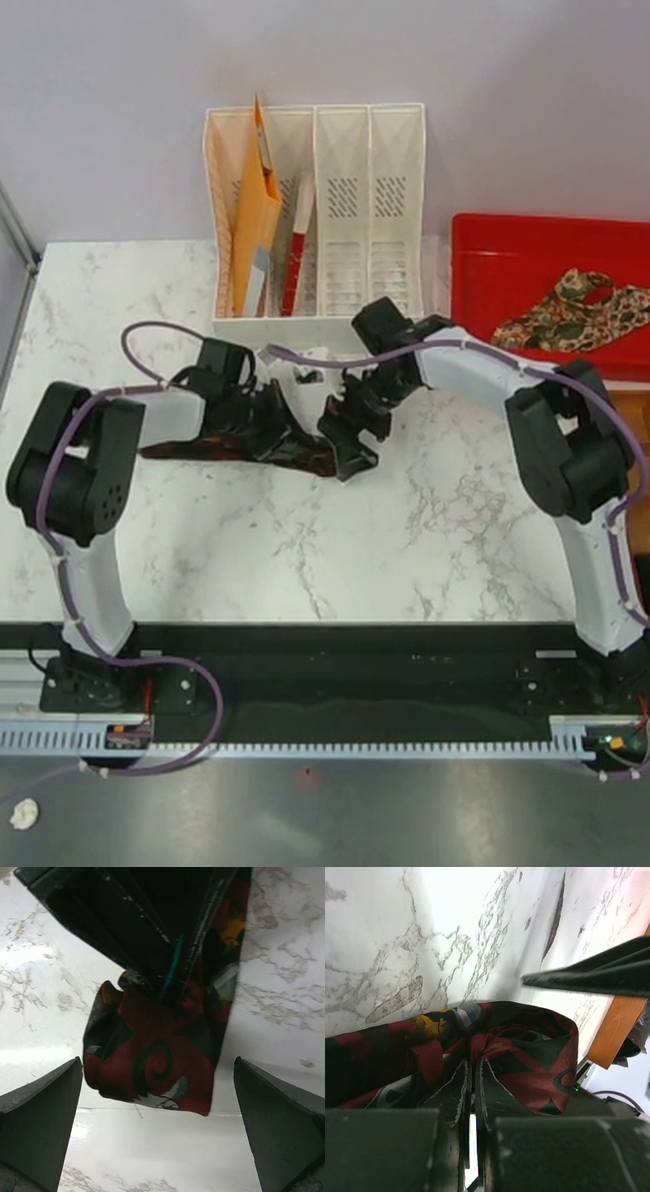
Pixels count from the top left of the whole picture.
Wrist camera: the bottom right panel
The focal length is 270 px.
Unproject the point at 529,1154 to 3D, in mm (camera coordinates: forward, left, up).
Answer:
(31, -5, -15)

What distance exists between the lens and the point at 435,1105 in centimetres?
8.3

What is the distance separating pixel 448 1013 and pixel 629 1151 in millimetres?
101

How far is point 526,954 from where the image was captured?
160 mm

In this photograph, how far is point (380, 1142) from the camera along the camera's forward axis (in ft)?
0.102

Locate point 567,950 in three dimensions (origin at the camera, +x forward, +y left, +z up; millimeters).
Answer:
(209, -62, 62)

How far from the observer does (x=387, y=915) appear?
0.265ft

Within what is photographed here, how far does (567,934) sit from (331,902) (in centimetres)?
16.5

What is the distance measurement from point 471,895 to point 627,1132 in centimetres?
9.9

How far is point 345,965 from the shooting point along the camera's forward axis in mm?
77

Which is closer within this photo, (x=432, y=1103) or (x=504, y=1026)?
(x=432, y=1103)

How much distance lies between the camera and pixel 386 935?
0.274ft

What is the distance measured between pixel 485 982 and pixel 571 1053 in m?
0.058

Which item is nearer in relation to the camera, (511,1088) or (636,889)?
(511,1088)

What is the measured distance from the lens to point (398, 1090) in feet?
0.327

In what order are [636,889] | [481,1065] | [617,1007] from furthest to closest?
[617,1007] > [636,889] > [481,1065]

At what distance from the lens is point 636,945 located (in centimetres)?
15.3
